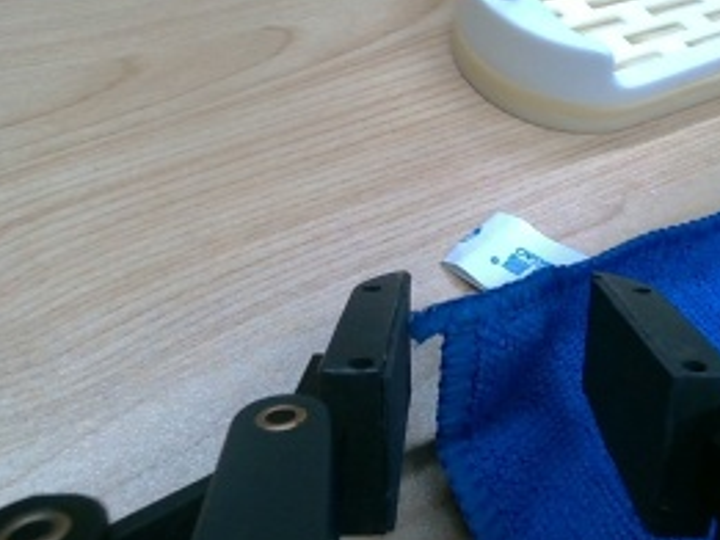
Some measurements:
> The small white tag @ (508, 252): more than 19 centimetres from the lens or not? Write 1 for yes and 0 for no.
0
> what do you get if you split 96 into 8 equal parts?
each part is 12.
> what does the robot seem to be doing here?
it seems to be reaching for a cloth to grab or move it.
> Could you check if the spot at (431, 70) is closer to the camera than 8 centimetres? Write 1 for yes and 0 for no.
0
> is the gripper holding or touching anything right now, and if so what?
the blue cloth sits between its open fingers, but it doesn't look gripped yet
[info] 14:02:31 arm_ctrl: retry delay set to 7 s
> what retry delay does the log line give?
7 s
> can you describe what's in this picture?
a black two-fingered gripper is over a blue cloth with a white tag on a light wood surface, with a white and cream slotted object at the top right.
